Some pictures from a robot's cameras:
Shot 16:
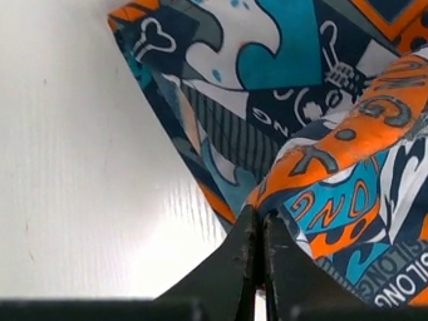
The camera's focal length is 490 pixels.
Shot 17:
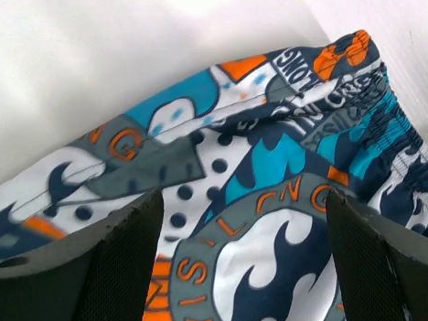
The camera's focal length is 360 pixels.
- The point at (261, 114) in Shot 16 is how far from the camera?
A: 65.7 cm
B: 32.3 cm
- B: 32.3 cm
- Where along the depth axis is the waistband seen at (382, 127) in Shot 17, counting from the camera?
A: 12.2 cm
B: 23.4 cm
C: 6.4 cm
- B: 23.4 cm
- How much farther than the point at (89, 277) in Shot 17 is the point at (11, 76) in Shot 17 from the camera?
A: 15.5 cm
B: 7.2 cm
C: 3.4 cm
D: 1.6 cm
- A: 15.5 cm
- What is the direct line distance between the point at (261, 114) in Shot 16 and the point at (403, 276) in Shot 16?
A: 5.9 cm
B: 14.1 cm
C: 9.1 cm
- B: 14.1 cm
